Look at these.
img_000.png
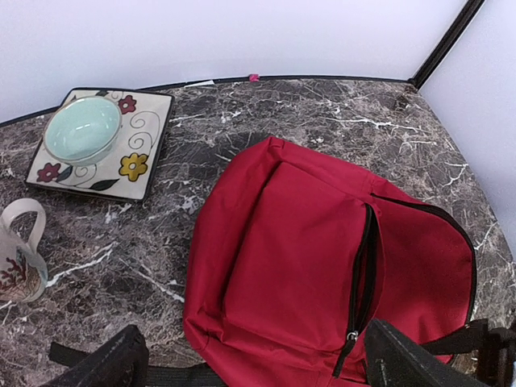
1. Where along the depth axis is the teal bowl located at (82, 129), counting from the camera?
35.4 centimetres
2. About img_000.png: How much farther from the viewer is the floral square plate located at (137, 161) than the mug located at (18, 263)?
16.9 centimetres
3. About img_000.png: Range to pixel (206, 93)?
49.1 centimetres
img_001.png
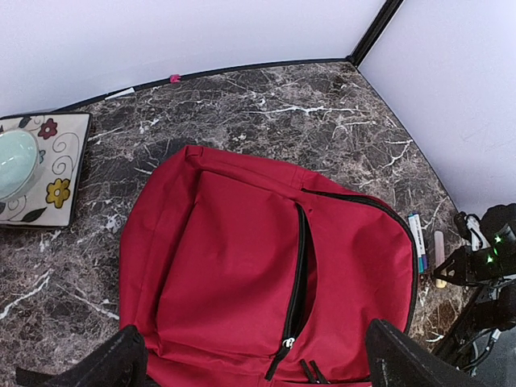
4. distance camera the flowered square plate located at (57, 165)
36.1 centimetres
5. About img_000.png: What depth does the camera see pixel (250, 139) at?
45.8 centimetres
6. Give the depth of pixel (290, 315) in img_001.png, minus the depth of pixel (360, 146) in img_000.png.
-20.7 centimetres
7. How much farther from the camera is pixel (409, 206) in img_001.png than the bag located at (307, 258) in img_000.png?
20.2 centimetres
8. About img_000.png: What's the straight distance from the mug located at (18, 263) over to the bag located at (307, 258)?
33.4 centimetres
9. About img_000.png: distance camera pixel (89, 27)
33.8 centimetres
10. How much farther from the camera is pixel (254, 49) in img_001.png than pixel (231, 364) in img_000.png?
31.9 centimetres
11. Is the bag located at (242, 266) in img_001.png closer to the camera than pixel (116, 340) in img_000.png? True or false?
False
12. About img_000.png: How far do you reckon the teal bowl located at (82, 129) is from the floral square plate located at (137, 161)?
10.0 centimetres
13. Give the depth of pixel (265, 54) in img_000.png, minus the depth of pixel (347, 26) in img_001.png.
-9.5 centimetres
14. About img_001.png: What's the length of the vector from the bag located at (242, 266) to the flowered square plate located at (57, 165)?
32.6 centimetres
